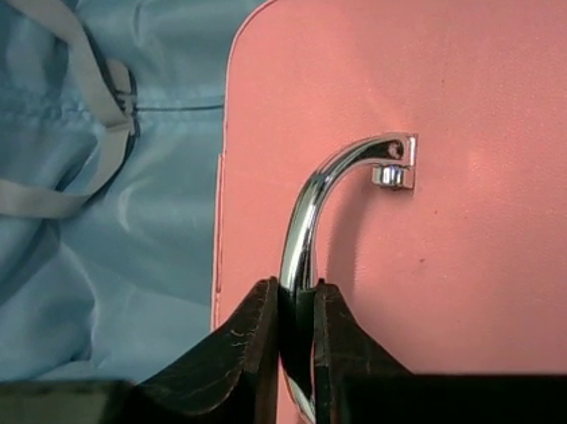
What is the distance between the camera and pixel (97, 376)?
In camera coordinates, pixel (97, 376) has a depth of 38.9cm.
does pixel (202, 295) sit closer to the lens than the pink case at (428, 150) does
No
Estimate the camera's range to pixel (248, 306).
Pixel (248, 306) lies at roughly 12.2cm from the camera.
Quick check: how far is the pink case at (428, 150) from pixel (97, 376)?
The distance of the pink case at (428, 150) from pixel (97, 376) is about 32.5cm.
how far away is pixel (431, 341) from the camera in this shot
Pixel (431, 341) lies at roughly 15.3cm from the camera.
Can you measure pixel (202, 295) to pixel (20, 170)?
Measured in 3D, the distance from pixel (202, 295) to pixel (20, 170) is 15.1cm.
